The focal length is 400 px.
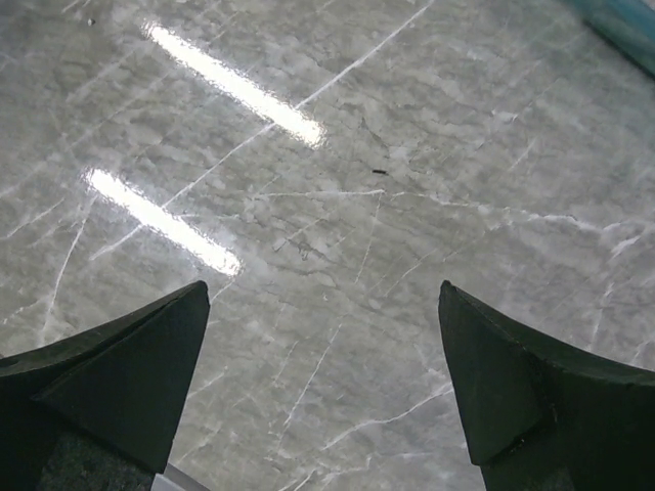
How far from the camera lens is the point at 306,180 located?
0.29 m

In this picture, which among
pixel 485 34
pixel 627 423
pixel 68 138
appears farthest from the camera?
pixel 68 138

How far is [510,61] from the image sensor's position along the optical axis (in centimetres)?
27.6

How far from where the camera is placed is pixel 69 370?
74 mm

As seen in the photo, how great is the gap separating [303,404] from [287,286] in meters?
0.09

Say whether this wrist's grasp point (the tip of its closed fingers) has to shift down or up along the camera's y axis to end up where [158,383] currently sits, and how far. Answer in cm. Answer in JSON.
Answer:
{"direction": "down", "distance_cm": 2.0}

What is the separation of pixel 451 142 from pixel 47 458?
0.27 m

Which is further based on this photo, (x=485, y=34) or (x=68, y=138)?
(x=68, y=138)

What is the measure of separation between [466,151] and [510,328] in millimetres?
207

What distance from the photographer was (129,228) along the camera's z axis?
0.982 feet

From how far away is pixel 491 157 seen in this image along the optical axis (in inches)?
11.05

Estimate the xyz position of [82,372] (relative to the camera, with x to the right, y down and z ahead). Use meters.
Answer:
(-0.049, 0.025, 0.077)

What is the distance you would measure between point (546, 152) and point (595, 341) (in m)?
0.14

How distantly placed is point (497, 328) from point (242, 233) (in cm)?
22.5

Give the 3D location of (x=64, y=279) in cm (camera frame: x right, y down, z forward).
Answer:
(-20.7, 2.8, 30.5)

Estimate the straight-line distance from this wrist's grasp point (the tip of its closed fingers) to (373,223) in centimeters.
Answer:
14.7

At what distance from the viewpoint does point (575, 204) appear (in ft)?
0.92

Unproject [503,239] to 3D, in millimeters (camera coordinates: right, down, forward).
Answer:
(119, -2, 284)

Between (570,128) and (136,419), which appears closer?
(136,419)

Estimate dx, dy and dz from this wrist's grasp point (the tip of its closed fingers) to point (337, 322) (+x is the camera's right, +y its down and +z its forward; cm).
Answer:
(0.7, 4.0, 14.6)

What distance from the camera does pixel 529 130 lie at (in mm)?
278

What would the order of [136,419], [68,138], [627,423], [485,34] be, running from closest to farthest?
1. [627,423]
2. [136,419]
3. [485,34]
4. [68,138]

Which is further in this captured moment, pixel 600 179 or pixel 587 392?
pixel 600 179

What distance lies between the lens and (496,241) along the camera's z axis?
28.4cm

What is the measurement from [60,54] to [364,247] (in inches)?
10.44

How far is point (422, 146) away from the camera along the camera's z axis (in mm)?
283

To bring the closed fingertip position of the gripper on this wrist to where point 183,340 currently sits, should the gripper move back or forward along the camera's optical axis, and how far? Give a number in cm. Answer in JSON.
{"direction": "back", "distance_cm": 2.3}
